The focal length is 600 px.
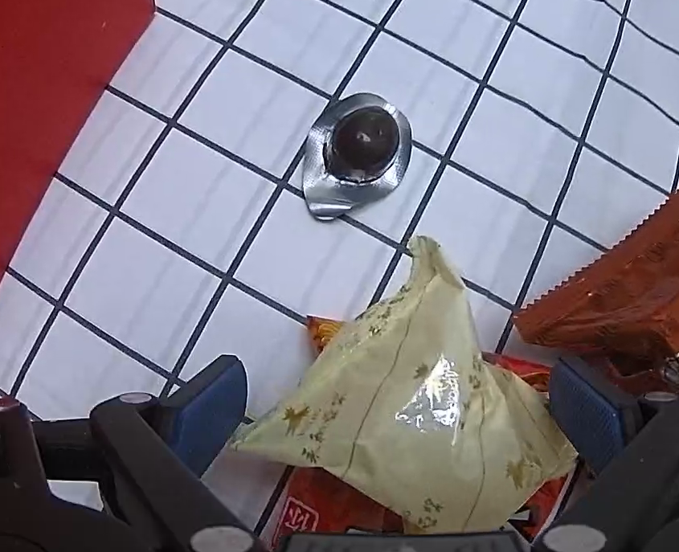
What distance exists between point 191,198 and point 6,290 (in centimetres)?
7.6

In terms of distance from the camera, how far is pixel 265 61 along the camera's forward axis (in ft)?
0.706

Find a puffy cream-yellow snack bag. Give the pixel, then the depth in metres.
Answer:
[406, 409], 0.122 metres

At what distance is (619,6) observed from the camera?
24.0cm

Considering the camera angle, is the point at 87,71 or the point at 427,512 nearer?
the point at 427,512

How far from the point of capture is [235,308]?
197mm

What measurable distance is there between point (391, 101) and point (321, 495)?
0.141 meters

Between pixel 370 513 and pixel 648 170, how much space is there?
0.175m

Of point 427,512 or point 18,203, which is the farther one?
point 18,203

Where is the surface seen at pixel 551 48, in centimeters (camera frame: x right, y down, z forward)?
(8.9, -9.6, 23.0)

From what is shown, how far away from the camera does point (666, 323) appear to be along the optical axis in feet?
0.498

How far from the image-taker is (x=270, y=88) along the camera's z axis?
213 millimetres

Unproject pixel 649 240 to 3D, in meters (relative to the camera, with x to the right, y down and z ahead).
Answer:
(0.098, -0.010, 0.172)

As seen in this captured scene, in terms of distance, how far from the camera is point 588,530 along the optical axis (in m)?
0.063

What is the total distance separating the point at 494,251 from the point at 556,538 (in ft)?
0.512

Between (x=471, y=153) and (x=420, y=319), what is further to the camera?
(x=471, y=153)

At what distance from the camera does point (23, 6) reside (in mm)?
134

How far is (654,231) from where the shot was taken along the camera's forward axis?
174 mm
